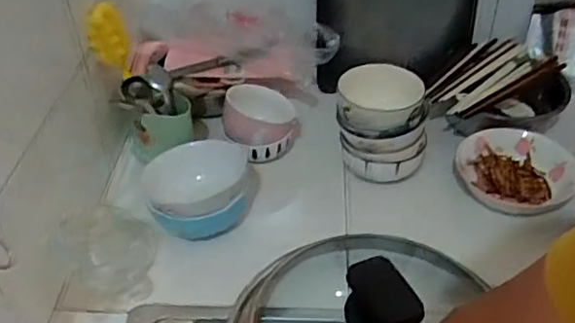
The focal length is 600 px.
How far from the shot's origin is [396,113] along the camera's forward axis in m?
0.816

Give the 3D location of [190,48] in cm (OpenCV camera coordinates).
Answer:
(-16.7, -19.5, 103.6)

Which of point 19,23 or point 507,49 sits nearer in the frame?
point 19,23

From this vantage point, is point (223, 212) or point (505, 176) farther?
point (505, 176)

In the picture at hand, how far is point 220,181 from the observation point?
2.726ft

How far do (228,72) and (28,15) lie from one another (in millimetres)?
312

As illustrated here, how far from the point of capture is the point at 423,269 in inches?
31.64

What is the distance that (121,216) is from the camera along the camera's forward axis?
0.754 metres

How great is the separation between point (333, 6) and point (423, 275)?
1.647 ft

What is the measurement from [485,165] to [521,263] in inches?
6.08

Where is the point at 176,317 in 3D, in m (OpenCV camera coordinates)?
(-0.134, 0.188, 0.724)

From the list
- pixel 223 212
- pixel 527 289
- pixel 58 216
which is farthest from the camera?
pixel 223 212

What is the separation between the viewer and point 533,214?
84.7 cm

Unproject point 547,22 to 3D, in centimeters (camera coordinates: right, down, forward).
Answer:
(47.0, -25.1, 109.8)

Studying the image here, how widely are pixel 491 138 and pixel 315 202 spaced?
289 millimetres

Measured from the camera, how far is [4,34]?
90.3 centimetres

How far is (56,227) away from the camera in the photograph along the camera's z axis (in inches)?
27.81

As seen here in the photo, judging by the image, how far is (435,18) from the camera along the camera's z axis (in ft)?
3.875

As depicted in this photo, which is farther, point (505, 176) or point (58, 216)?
point (505, 176)

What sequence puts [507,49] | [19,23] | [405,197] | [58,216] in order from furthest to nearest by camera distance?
[507,49] → [405,197] → [19,23] → [58,216]

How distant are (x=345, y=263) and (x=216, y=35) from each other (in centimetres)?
45.3

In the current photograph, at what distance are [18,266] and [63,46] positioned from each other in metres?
0.359

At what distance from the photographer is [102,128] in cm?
87.9
